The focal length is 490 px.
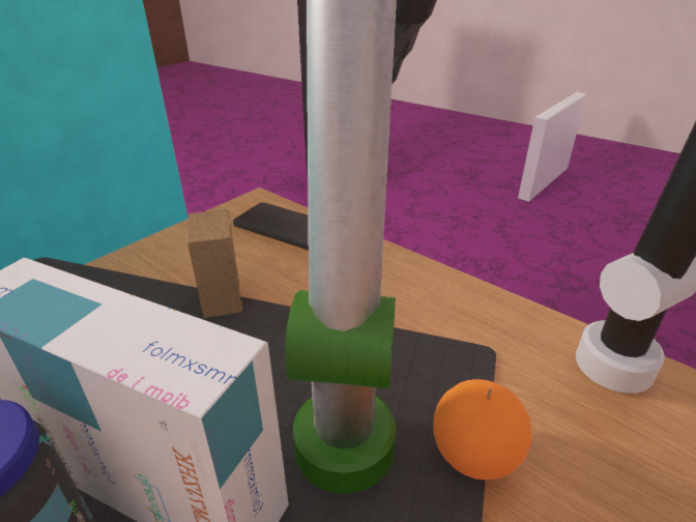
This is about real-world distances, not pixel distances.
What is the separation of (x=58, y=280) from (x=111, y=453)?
0.116m

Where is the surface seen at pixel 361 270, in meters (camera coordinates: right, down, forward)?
(0.009, 0.006, 0.295)

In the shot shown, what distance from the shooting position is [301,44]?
199.8 cm

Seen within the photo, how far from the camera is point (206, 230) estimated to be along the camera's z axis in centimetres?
51.1

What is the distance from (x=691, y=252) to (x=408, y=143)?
2.407 metres

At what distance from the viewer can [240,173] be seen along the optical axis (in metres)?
2.374

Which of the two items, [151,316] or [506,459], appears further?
[506,459]

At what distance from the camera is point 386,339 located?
1.001ft

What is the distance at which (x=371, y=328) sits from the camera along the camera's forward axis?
0.308 metres

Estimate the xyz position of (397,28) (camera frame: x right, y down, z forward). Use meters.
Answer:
(0.041, -0.194, 0.411)

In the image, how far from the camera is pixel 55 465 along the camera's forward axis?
11.08 inches

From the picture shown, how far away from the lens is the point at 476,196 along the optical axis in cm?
216.8

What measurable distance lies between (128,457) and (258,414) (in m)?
0.087

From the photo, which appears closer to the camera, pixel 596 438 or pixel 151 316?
pixel 151 316

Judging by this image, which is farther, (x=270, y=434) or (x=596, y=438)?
(x=596, y=438)

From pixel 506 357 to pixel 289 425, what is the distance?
0.746ft

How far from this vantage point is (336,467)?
1.174 feet
